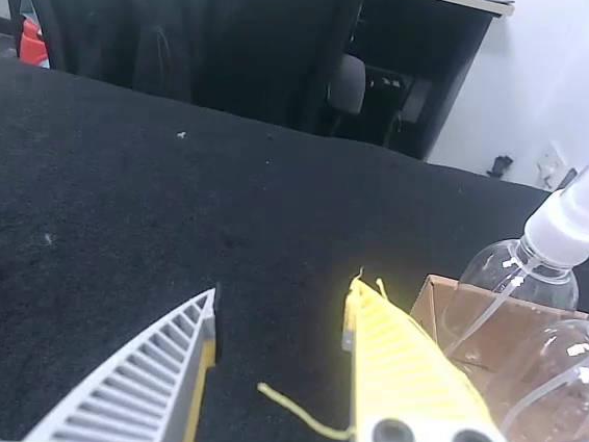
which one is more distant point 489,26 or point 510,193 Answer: It would be point 489,26.
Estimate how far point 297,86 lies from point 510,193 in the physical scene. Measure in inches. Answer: Best guess: 13.2 inches.
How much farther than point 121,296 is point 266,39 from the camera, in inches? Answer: 13.3 inches farther.
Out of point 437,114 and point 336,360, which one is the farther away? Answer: It would be point 437,114.
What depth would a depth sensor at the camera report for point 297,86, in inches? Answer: The depth is 27.8 inches.
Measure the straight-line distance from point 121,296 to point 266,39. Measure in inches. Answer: Just about 18.1 inches.
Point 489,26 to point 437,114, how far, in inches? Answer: Around 12.9 inches, point to point.
